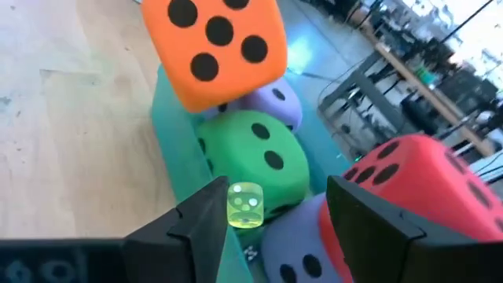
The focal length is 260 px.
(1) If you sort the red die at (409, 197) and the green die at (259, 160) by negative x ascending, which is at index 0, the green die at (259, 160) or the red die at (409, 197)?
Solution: the red die
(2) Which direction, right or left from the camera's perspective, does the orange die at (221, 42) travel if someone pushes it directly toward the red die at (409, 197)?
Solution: right
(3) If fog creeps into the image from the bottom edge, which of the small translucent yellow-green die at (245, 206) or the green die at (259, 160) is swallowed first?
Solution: the small translucent yellow-green die
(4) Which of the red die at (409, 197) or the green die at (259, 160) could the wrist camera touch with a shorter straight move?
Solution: the red die
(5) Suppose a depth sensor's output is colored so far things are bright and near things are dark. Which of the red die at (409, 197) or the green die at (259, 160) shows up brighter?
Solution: the green die
